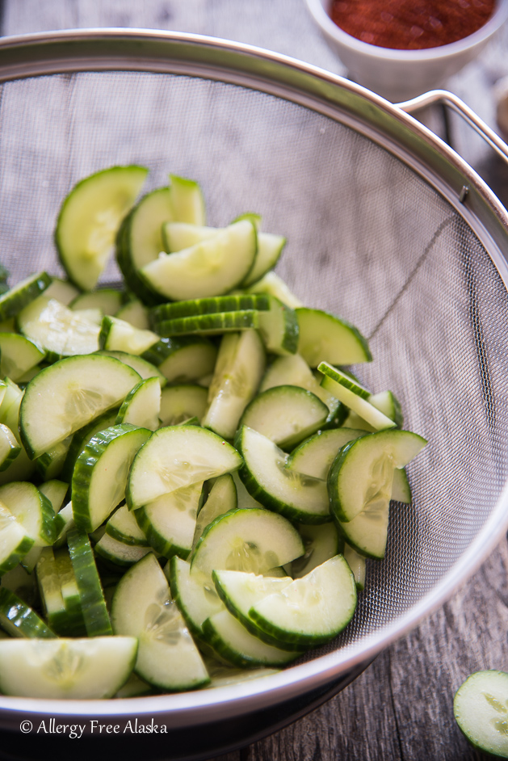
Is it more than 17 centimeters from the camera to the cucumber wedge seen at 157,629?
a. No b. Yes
b

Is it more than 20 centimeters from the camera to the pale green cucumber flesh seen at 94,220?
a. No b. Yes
b

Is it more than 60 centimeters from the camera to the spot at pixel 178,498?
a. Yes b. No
b

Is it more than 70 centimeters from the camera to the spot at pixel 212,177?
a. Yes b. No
b

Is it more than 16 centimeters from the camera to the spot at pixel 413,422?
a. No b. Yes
b

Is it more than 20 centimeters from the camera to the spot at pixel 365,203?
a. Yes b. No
a

